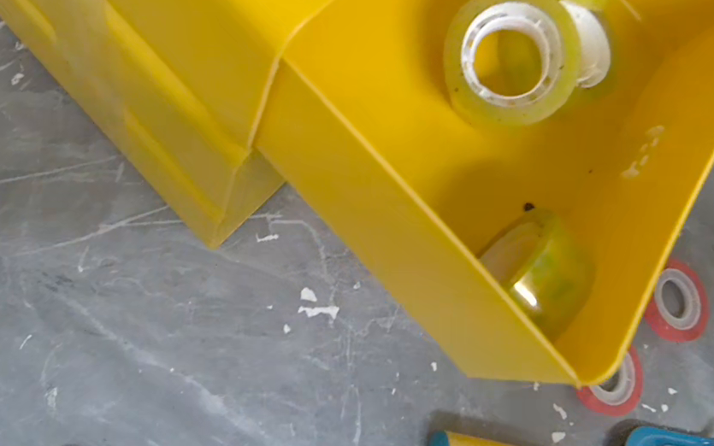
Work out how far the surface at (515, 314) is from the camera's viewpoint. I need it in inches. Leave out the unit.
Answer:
5.6
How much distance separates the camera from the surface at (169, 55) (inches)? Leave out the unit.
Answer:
6.9
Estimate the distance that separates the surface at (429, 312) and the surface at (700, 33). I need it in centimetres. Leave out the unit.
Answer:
17.8
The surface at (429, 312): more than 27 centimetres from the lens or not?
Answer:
nope
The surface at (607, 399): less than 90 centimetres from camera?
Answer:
yep
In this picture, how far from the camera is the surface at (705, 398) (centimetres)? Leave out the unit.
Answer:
41.0
